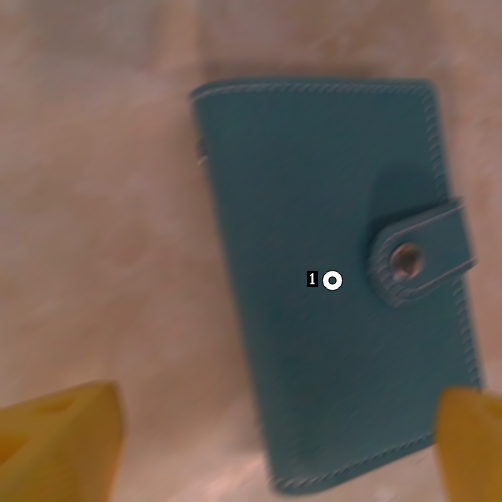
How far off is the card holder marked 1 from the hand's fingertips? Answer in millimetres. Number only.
42
